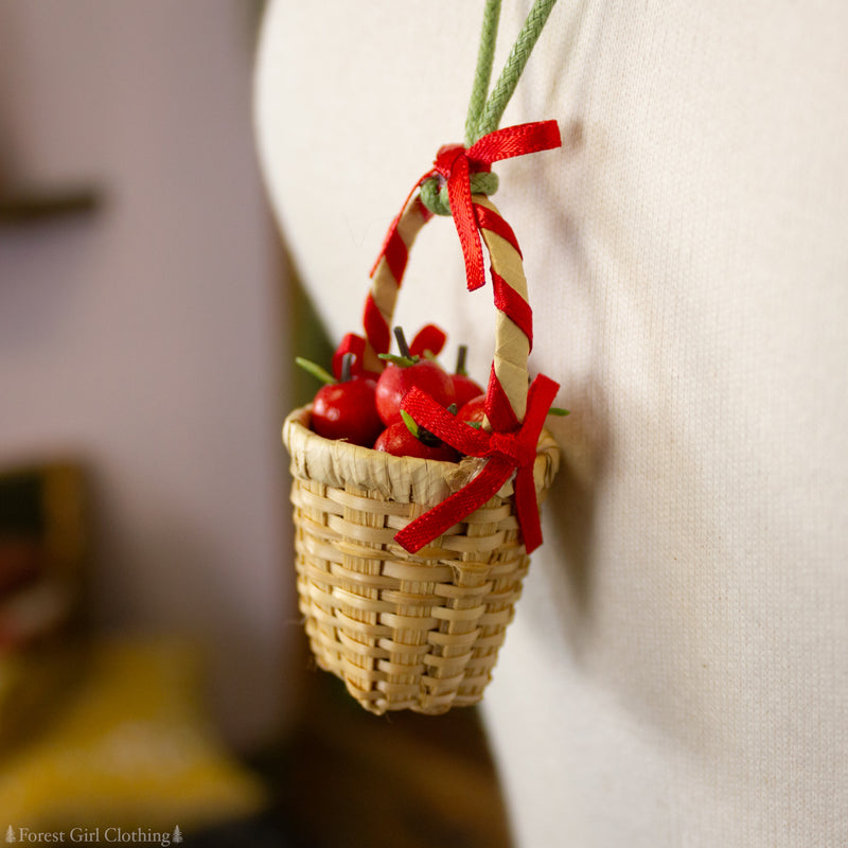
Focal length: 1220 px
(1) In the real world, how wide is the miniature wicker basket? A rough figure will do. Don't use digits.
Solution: Four centimetres
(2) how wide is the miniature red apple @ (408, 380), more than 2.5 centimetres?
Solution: No
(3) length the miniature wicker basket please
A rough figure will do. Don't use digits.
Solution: Nine centimetres
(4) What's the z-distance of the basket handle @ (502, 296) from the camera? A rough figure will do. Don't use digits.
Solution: Twenty-one centimetres
